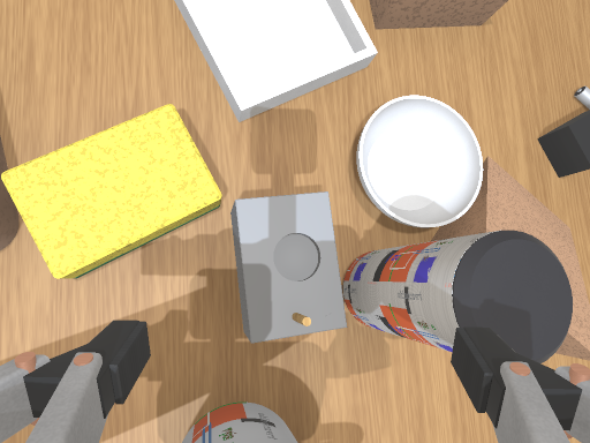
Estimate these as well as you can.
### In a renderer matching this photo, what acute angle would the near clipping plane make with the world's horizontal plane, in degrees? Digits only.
15

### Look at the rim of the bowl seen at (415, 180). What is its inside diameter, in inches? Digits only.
3

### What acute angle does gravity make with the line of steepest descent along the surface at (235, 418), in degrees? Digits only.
1

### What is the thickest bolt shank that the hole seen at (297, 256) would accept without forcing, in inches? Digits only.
1

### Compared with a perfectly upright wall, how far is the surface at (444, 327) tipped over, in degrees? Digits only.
0

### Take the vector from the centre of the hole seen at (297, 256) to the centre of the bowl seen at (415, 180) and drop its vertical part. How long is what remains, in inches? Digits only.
4

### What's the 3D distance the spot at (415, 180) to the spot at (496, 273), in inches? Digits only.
6

